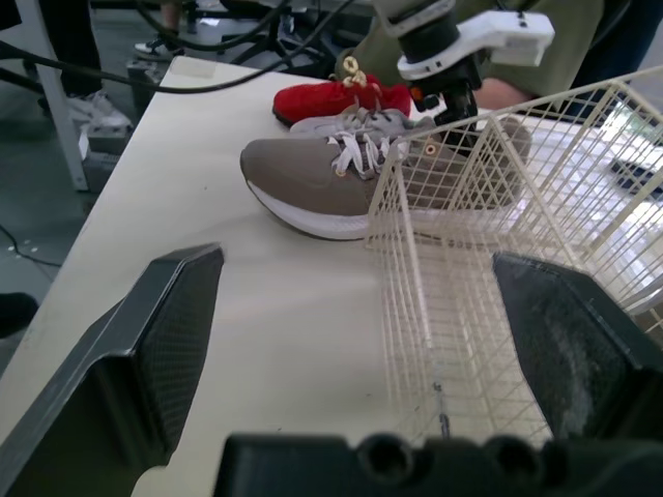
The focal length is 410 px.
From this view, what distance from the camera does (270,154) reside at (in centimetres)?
32.6

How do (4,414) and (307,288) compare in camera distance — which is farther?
(307,288)

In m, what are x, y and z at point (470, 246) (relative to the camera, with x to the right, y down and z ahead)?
(0.120, -0.002, 0.351)

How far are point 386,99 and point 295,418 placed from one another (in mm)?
360

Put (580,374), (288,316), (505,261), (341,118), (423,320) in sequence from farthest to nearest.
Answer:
(341,118)
(288,316)
(423,320)
(505,261)
(580,374)

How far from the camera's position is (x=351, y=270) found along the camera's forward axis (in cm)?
31.9

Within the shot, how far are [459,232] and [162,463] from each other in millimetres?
324

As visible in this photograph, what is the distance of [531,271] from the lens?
0.085 m

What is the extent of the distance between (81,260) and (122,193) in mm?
81

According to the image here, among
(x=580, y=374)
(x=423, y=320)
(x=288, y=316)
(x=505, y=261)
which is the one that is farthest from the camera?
(x=288, y=316)

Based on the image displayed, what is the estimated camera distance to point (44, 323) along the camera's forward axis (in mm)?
255

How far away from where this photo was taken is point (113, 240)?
31.3 centimetres

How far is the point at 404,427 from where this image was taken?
0.773ft

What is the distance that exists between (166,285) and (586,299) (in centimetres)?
7.2

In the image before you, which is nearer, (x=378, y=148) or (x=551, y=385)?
(x=551, y=385)

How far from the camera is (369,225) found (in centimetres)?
33.7

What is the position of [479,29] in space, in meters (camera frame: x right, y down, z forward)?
(0.105, -0.158, 0.287)

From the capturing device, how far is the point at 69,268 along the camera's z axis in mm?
288

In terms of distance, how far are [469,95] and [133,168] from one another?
30.4 centimetres

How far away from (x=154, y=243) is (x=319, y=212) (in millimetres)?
132

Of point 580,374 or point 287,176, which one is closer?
point 580,374

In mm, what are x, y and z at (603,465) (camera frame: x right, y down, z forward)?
(32, 26, 47)

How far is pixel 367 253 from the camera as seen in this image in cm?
33.3
